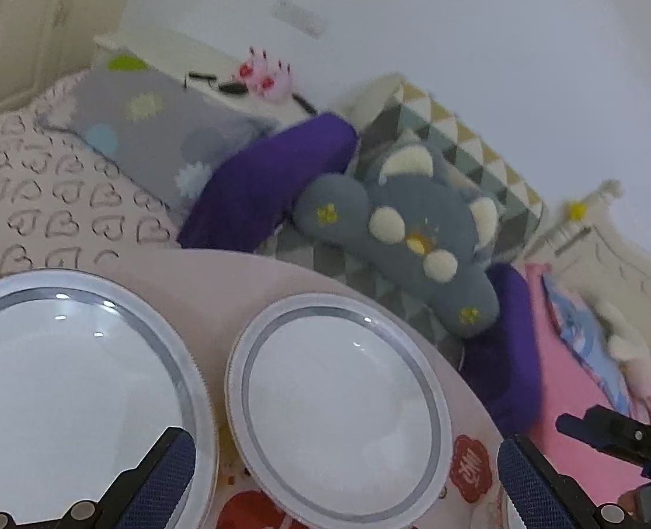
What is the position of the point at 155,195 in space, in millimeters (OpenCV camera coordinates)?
(-412, -182, 830)

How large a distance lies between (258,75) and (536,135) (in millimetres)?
957

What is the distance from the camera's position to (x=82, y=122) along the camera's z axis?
2.600 ft

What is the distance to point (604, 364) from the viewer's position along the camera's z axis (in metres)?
1.201

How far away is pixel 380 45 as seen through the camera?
3.633ft

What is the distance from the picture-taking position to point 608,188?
1072 mm

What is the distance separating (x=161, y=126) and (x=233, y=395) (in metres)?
0.821

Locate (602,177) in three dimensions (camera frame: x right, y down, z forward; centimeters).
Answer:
(99.0, -37.1, 105.6)

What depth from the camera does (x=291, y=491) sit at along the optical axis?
20.6cm

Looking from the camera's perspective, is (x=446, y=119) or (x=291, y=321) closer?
(x=291, y=321)

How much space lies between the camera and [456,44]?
1.018 metres

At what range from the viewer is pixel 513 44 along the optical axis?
0.944 metres

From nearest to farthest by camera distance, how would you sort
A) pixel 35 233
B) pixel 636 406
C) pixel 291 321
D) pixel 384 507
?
pixel 384 507, pixel 291 321, pixel 35 233, pixel 636 406

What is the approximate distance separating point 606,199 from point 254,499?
1485mm

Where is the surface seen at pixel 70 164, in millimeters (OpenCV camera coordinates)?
(-661, -293, 778)

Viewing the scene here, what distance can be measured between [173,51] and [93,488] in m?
1.335

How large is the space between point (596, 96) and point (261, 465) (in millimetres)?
1385

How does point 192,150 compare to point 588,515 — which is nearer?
point 588,515

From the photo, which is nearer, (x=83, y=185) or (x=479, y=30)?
(x=83, y=185)

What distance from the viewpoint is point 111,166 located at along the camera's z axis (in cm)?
84.2

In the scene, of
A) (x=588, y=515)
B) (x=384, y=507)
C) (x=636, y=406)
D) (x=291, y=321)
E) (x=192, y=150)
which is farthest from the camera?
(x=636, y=406)

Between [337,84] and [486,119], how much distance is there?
53.4 centimetres

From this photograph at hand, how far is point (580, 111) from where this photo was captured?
0.969 metres
